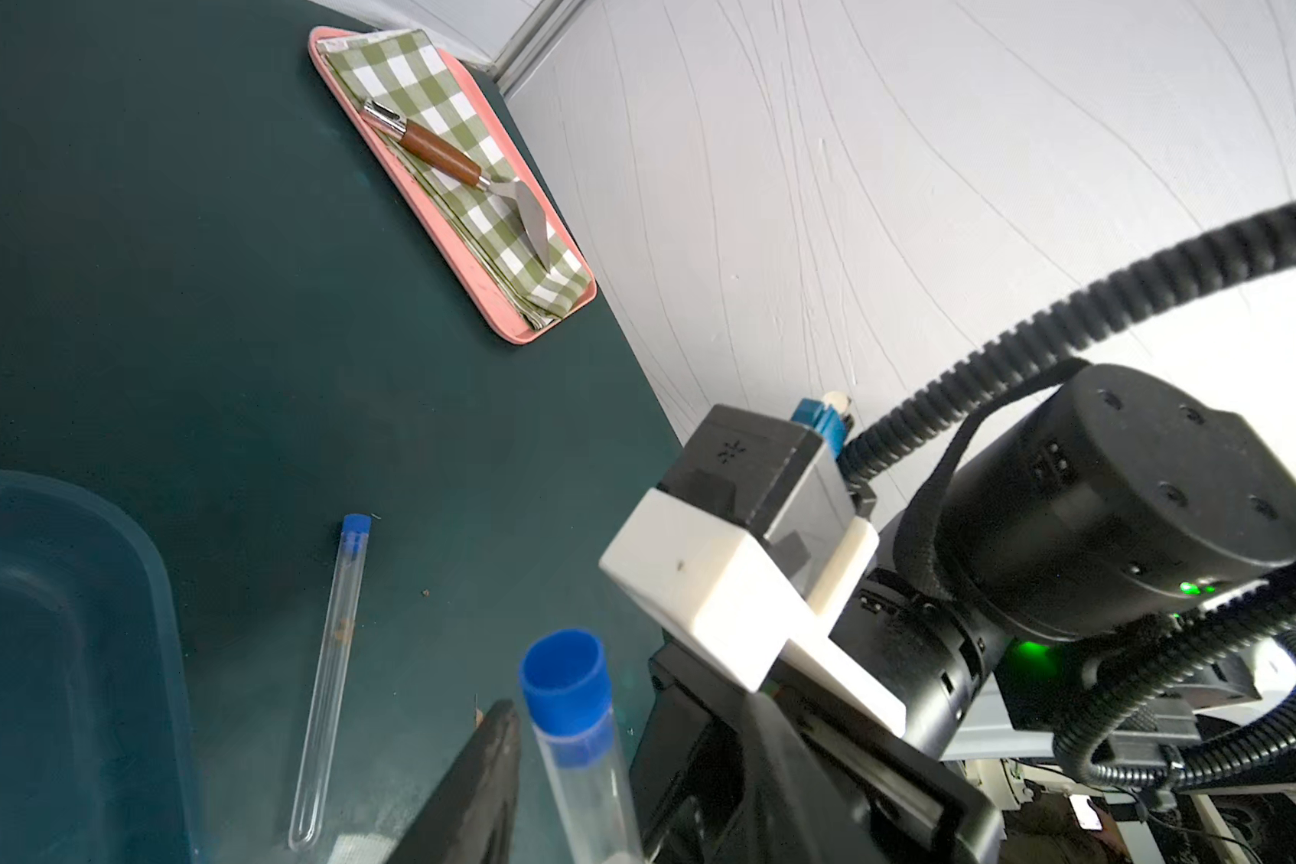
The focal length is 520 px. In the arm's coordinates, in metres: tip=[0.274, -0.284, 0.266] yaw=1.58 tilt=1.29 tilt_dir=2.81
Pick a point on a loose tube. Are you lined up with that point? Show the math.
Loose tube: pixel (329, 682)
Going straight down, the gripper lands at: (190, 813)
Offset right in the picture ≈ 0.039 m
Offset up in the picture ≈ 0.059 m
Picture right, in the arm's axes = (cos(yaw), sin(yaw)) = (cos(1.58), sin(1.58)) = (-0.009, 1.000)
Picture up, in the arm's axes = (-sin(yaw), cos(yaw)) = (-1.000, -0.009)
Move = offset right × picture right + offset up × picture up = 0.039 × (-0.009, 1.000) + 0.059 × (-1.000, -0.009) = (-0.059, 0.038) m
New position = tip + move = (0.274, -0.284) + (-0.059, 0.038) = (0.215, -0.246) m
Length of the move = √((-0.059)² + 0.038²) = 0.070 m
Lined up (within 0.02 m)? 0.070 ≥ 0.02, so no
